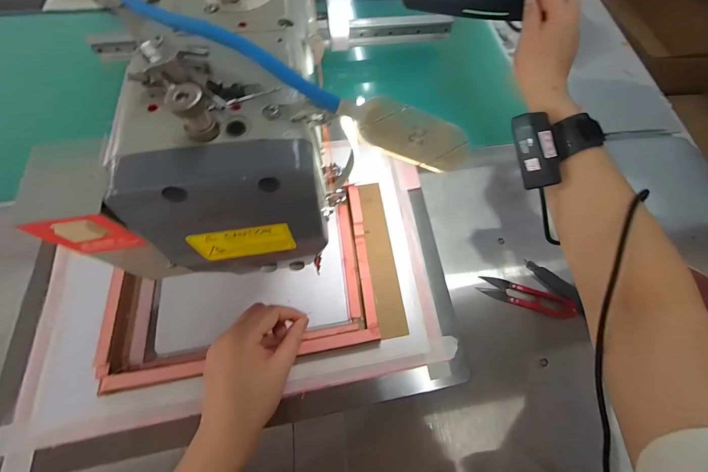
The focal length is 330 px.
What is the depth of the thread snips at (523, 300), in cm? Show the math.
Edge pixels: (479, 278), (577, 309)
True span ≈ 12.5 cm
Span in pixels = √((577 − 479)² + (309 − 278)²) = 103 px
Depth = focal length × true span / span in pixels = 330 × 12.5 / 103 = 40.0 cm
